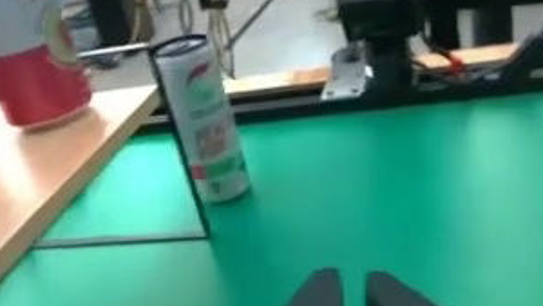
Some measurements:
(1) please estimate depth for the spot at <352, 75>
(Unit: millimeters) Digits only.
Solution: 758
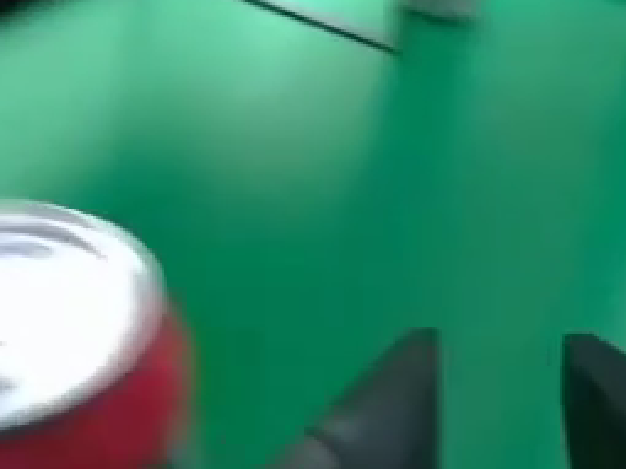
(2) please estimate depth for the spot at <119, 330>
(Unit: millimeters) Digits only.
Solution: 132
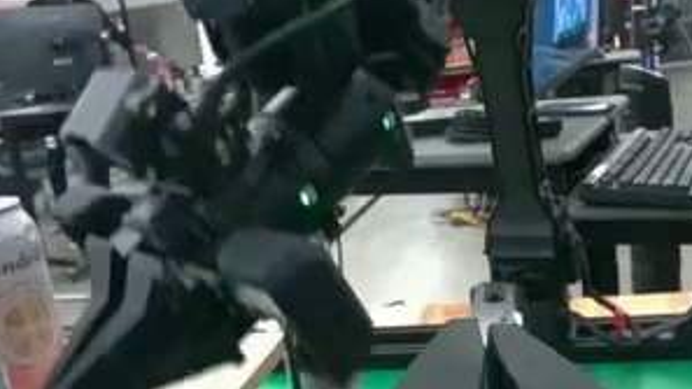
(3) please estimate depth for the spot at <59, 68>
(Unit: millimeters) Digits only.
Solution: 4376
